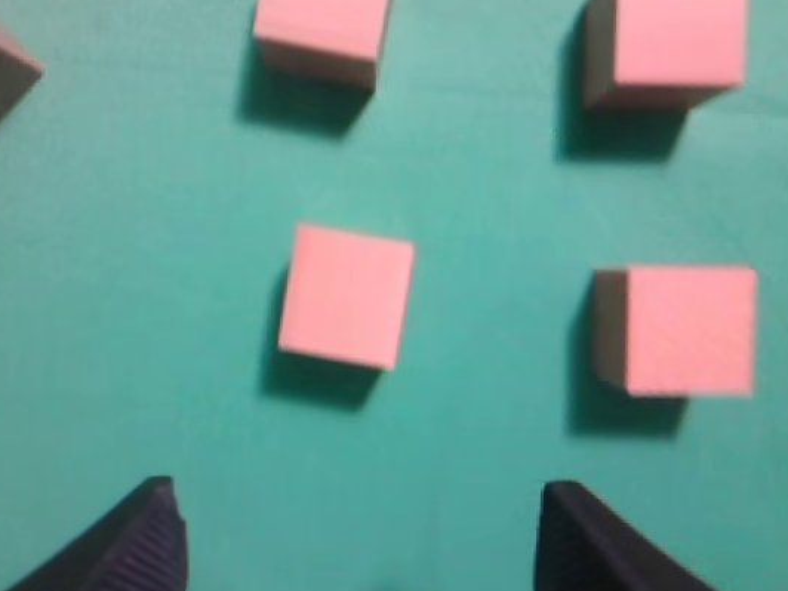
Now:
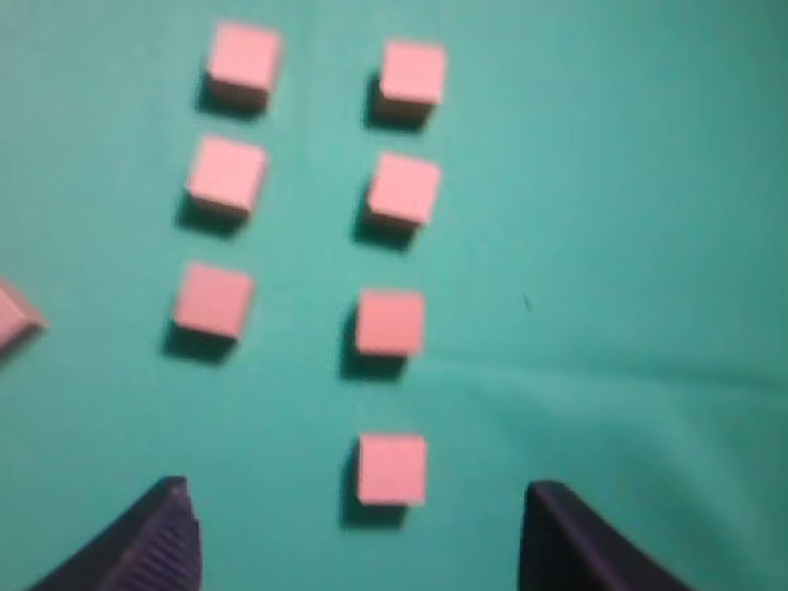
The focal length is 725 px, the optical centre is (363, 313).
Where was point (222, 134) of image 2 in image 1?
out of view
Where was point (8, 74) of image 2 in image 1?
out of view
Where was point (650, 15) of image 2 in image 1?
out of view
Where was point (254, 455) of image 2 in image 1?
[411, 294]
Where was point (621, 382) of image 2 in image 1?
out of view
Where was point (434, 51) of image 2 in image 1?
out of view
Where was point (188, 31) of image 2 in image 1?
out of view
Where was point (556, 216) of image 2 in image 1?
out of view
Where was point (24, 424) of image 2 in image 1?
[26, 245]
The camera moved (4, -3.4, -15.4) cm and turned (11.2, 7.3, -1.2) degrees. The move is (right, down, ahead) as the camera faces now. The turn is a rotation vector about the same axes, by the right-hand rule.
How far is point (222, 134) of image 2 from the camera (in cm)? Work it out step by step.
In image 1: out of view, so can't triangulate
Estimated depth ≈ 37.5 cm
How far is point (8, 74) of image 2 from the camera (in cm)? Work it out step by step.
In image 1: out of view, so can't triangulate
Estimated depth ≈ 37.2 cm
